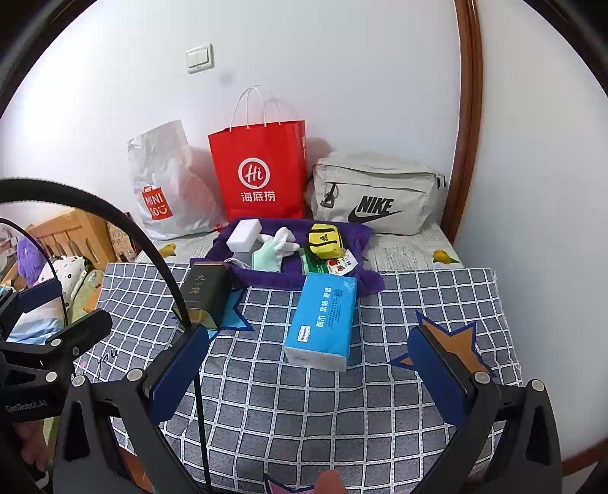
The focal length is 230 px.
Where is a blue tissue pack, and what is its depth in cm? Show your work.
Position in the image: (323, 323)
Edges: (293, 316), (352, 325)
Span in pixels = √((352 − 293)² + (325 − 316)²) = 60 px
Real span ≈ 8.8 cm
Depth = focal length × real span / span in pixels = 230 × 8.8 / 60 = 33.7 cm
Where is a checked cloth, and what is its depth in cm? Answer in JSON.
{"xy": [304, 418], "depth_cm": 26.9}
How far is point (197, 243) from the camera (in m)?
0.600
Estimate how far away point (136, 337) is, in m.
0.356
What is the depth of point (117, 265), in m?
0.491
